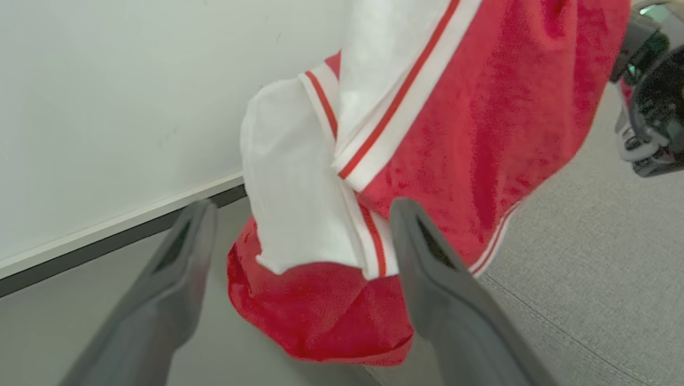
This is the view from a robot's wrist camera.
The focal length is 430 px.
true distance the spot at pixel (298, 295) to the spot at pixel (479, 81): 11.4 centimetres
sensor-to-spot at pixel (298, 295) distance: 18.7 centimetres
the spot at pixel (56, 303) depth: 65.3 centimetres
which nearer the spot at pixel (594, 373) or the spot at pixel (77, 309): the spot at pixel (594, 373)
range to the spot at pixel (479, 81): 17.4 centimetres
excess range of the spot at pixel (503, 150) relative to the spot at pixel (493, 319): 10.2 centimetres
